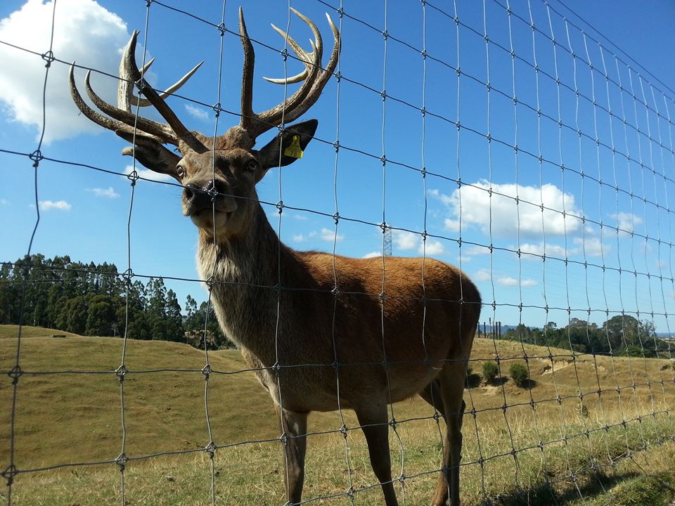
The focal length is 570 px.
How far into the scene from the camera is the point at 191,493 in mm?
5520

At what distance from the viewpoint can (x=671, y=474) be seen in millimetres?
5086

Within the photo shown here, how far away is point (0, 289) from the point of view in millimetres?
2326

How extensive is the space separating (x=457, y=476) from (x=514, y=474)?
2.48 ft

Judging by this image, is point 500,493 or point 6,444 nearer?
point 500,493

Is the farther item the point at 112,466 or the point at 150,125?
the point at 112,466

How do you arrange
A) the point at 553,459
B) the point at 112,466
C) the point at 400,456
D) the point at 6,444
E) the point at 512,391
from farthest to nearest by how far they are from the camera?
the point at 512,391
the point at 6,444
the point at 112,466
the point at 400,456
the point at 553,459

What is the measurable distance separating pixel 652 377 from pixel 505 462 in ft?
50.0

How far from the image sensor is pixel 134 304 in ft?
12.0

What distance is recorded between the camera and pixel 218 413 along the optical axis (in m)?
18.3

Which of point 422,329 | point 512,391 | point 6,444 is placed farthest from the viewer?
point 512,391

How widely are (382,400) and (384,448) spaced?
12.6 inches

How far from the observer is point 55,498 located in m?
5.66

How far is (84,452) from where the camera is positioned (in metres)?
16.6

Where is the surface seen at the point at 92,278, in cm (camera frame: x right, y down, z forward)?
(-121, 13, 284)

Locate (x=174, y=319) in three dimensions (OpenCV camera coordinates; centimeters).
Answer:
(-102, 41, 357)

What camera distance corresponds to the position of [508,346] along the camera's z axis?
32.4 m

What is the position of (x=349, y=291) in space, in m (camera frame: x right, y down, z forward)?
(0.10, 0.30, 4.55)

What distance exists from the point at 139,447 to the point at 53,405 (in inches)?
195

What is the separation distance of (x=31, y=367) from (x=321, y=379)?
1652 centimetres

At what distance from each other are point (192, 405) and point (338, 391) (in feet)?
68.3

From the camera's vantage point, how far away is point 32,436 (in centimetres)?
1720

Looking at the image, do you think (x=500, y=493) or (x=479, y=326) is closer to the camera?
(x=500, y=493)
